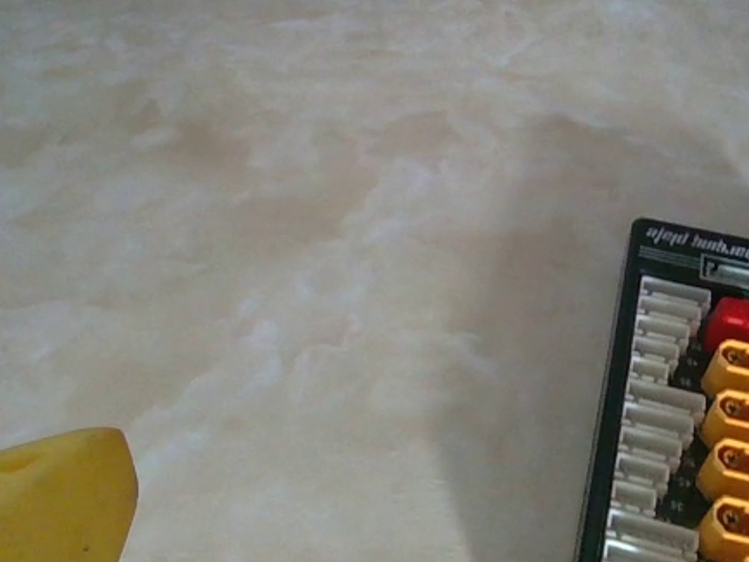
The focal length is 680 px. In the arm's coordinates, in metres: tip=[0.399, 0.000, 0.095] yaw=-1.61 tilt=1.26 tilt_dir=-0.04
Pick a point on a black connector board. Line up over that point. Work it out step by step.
Black connector board: pixel (725, 426)
Where the gripper would land: below the image
Offset right in the image: about 0.061 m
Offset up in the image: about 0.036 m
Image right, in the arm's axes = (cos(yaw), sin(yaw)) = (cos(-1.61), sin(-1.61)) = (-0.039, -0.999)
Image up, in the arm's axes = (-sin(yaw), cos(yaw)) = (0.999, -0.039)
Move = offset right * image right + offset up * image up = 0.061 * (-0.039, -0.999) + 0.036 * (0.999, -0.039) = (0.034, -0.062) m
Target = tip + move = (0.399, 0.000) + (0.034, -0.062) = (0.433, -0.062) m
Length of the move = sqrt(0.034^2 + (-0.062)^2) = 0.071 m
Lined up before moving (within 0.02 m)? 0.071 >= 0.02, so no
